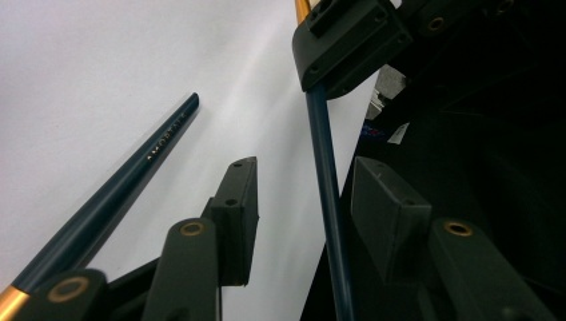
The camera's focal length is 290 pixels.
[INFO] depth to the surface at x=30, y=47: 12.3 centimetres
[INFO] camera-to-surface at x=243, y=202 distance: 7.4 centimetres
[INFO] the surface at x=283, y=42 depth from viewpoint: 20.5 centimetres
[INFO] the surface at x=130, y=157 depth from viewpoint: 12.9 centimetres
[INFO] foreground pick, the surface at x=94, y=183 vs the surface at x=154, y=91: The surface at x=94, y=183
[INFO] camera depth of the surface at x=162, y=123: 14.2 centimetres
